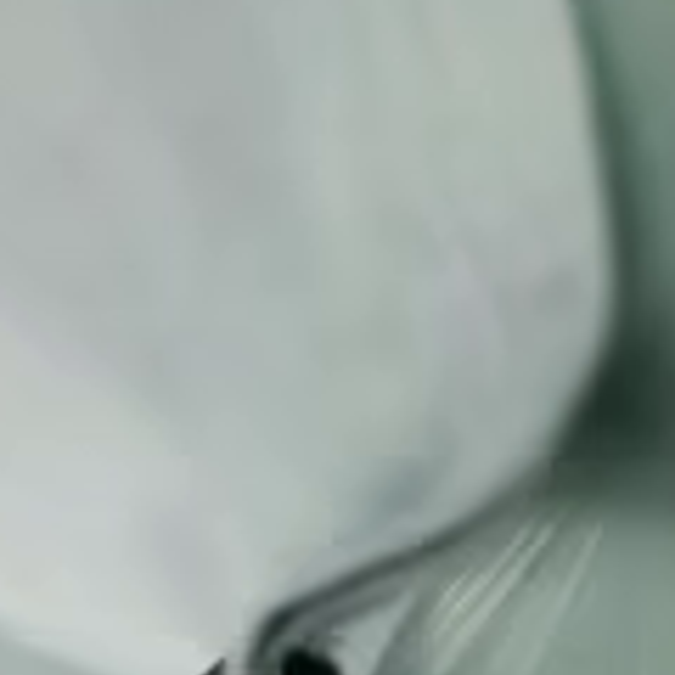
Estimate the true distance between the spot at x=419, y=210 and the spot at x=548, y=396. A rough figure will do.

3 centimetres.

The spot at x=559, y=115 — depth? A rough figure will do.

13 centimetres.

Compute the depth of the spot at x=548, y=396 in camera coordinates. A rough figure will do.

16 centimetres.

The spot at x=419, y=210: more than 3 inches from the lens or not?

Yes.

